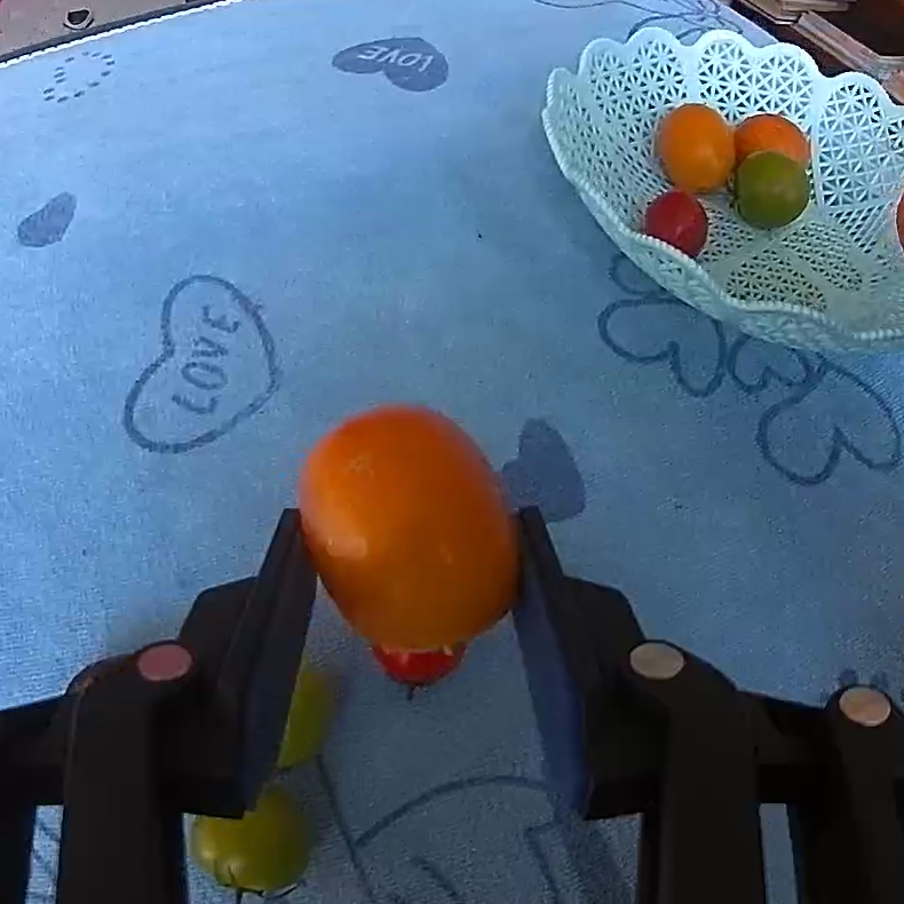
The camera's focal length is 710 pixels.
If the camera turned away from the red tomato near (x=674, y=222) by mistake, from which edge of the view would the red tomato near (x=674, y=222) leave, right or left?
Right
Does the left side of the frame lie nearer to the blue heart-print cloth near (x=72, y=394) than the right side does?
Yes
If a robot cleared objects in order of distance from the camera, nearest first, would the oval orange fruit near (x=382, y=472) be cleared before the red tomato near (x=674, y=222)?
Yes
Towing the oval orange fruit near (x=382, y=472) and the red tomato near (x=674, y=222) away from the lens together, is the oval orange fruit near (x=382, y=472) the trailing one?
Yes
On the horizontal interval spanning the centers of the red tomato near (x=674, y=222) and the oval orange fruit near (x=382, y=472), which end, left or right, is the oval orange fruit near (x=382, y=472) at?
Left
